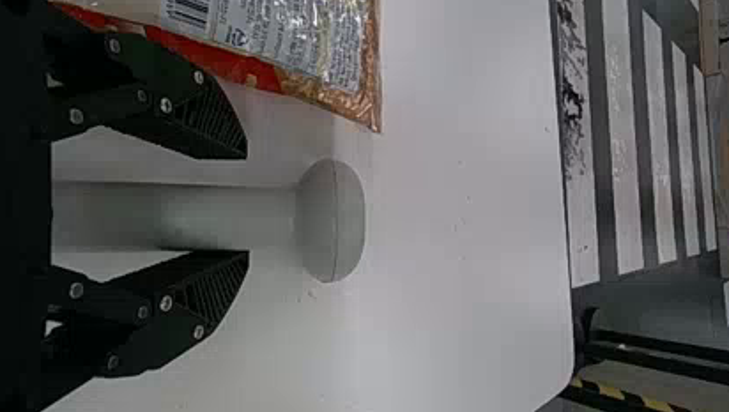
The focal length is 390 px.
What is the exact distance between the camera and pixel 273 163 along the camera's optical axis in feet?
0.80

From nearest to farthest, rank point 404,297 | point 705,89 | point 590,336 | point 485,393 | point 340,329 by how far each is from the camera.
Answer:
point 340,329, point 404,297, point 485,393, point 590,336, point 705,89

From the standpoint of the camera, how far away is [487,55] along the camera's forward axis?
40.3cm

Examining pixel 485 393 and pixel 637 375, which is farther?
pixel 637 375

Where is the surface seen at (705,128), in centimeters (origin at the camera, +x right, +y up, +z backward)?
(426.9, 97.7, -467.6)

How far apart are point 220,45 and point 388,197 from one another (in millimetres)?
164

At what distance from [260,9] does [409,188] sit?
0.583ft

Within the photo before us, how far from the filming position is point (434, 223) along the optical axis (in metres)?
0.34

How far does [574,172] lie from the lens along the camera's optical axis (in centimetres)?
225.1

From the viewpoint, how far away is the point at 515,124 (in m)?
0.43

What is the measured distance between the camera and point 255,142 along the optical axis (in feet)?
0.78

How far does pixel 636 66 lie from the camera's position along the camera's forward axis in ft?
10.18

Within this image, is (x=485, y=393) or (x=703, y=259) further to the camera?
(x=703, y=259)

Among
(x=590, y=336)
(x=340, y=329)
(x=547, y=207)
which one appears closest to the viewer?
(x=340, y=329)

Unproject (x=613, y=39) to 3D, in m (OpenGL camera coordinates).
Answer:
(1.858, 1.245, -2.795)

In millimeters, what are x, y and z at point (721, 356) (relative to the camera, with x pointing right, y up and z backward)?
(1753, -740, -1851)

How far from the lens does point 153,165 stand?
202 millimetres

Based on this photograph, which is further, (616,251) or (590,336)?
(616,251)

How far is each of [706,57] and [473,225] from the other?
6.46 m

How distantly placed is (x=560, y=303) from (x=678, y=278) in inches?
163.75

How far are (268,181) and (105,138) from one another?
8.7 cm

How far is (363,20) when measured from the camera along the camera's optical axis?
243 millimetres

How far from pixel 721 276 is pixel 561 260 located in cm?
611.8
